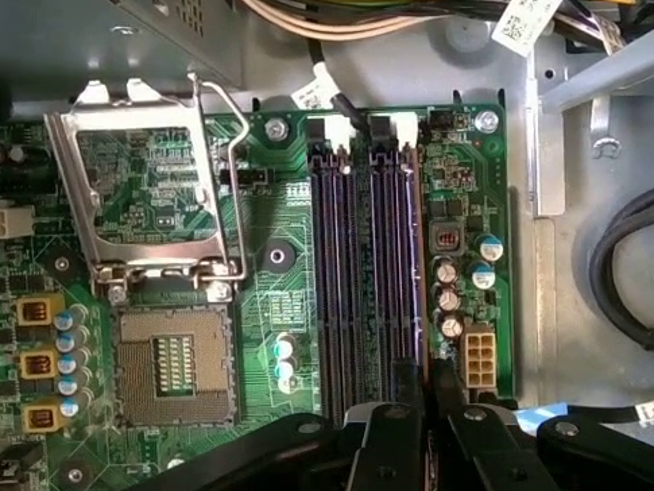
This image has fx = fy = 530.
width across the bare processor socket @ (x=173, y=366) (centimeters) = 4
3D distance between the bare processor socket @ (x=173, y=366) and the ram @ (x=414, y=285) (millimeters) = 89
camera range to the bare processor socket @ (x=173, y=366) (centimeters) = 18
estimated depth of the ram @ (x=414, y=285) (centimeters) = 17
